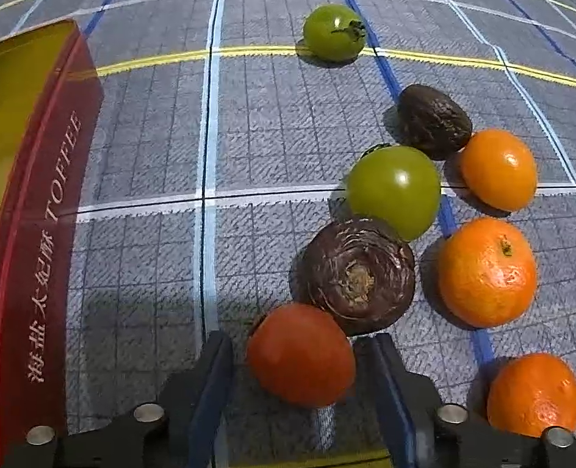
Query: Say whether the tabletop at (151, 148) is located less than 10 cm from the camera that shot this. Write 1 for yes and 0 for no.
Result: 0
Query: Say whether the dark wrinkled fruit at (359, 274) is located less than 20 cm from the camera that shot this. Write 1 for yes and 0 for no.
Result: 1
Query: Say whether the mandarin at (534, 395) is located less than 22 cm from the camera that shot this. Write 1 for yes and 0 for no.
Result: 1
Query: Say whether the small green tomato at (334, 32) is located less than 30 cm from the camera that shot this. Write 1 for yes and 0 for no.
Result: 1
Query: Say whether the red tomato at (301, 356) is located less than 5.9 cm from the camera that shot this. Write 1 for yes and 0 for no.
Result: 0
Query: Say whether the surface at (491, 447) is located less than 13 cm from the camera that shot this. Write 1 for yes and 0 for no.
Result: 1
